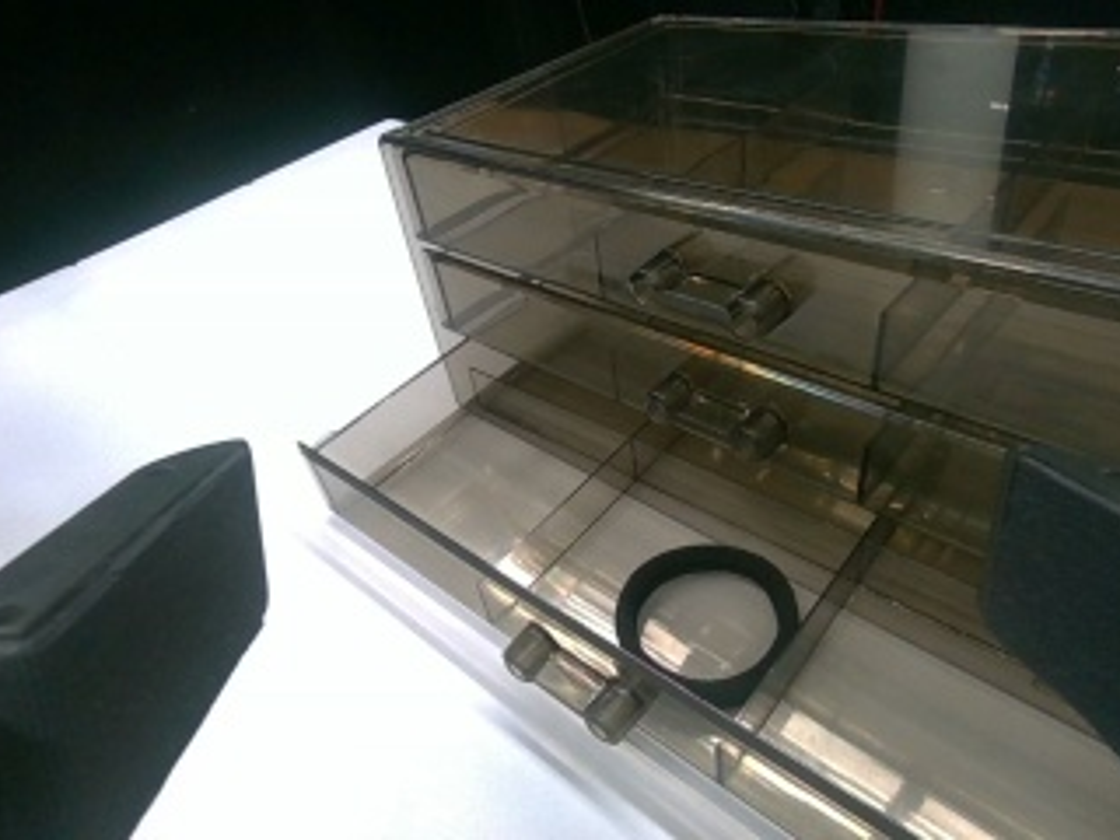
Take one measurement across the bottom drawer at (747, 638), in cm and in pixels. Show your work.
Physical size ≈ 6.9 cm
Edge pixels: (688, 760), (821, 490)
Apparent size = √((821 - 688)² + (760 - 490)²) = 301 px
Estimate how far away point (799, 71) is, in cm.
24.9
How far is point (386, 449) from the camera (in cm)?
25.4
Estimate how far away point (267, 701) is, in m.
0.201
